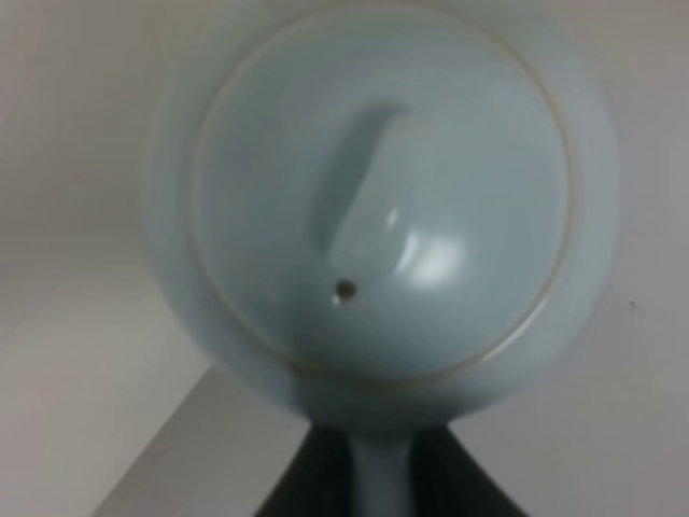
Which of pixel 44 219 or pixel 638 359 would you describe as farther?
pixel 638 359

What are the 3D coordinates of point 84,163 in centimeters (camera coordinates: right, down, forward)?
(-7.9, -2.9, 19.9)

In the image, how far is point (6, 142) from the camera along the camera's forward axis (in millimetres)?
178

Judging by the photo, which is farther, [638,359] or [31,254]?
[638,359]

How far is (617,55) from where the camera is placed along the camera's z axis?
244 mm

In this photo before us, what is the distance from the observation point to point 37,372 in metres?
0.26

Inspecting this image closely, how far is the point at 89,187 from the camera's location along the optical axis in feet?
0.68

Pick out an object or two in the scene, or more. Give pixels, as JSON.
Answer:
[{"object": "handle", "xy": [379, 499]}, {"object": "teapot", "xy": [377, 215]}]

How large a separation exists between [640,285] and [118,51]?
7.86 inches

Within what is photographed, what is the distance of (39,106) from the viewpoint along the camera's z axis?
17.6cm

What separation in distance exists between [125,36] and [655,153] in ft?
0.61

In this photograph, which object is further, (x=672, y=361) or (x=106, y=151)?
(x=672, y=361)

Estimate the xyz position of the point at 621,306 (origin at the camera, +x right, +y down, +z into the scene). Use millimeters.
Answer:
(106, 18, 255)

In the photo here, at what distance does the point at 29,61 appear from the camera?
0.544 feet

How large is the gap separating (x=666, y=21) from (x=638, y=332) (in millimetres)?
116

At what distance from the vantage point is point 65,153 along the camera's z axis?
0.629 feet

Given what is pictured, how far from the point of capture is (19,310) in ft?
0.74

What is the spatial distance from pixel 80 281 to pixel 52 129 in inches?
2.68
